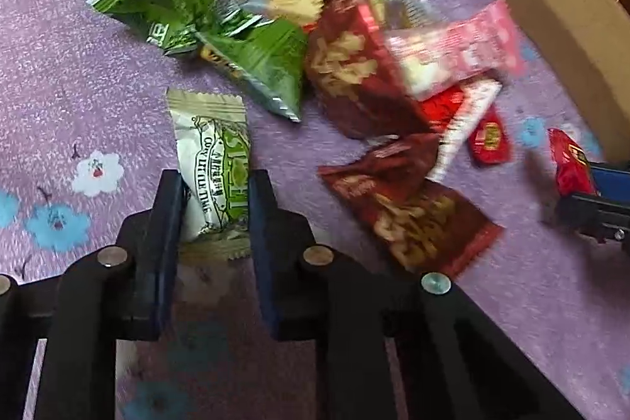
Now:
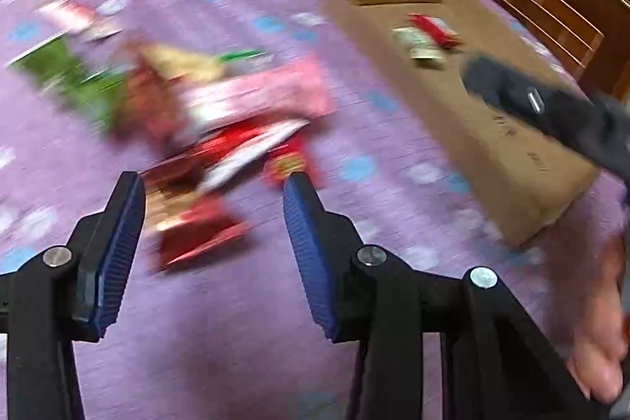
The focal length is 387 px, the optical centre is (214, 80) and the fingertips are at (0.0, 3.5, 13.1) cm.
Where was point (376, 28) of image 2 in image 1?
out of view
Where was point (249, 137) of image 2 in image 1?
[458, 104]
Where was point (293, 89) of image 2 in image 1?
[496, 42]
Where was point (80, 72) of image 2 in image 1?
[214, 17]
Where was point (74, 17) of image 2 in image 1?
out of view
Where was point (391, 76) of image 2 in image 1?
[527, 19]
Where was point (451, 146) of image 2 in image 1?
[578, 97]
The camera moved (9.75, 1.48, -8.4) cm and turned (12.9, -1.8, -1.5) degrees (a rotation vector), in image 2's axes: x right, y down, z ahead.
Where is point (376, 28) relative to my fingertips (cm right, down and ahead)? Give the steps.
Match in image 1: out of view, so can't triangulate
Depth by eye ~ 30.5 cm
Right of the camera ~ 13.8 cm
Down from the camera ~ -4.4 cm
From the fingertips = (right, down, depth) - fingertips = (13.8, -4.4, 30.5) - (0.0, 3.5, 13.1) = (13.8, -7.9, 17.4) cm
Between the fingers? no
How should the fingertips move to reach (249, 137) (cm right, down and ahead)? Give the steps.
Match in image 1: (458, 104)
Lens distortion: too large to triangulate
Depth by eye ~ 22.8 cm
Right of the camera = (x - centre x) * depth / focal length = (249 - 214) * 22.8 / 387 = 2.1 cm
Down from the camera = (y - centre y) * depth / focal length = (137 - 80) * 22.8 / 387 = 3.4 cm
From the fingertips = (right, down, depth) - fingertips = (2.1, 3.4, 22.8) - (0.0, 3.5, 13.1) = (2.1, -0.1, 9.7) cm
Between the fingers? no
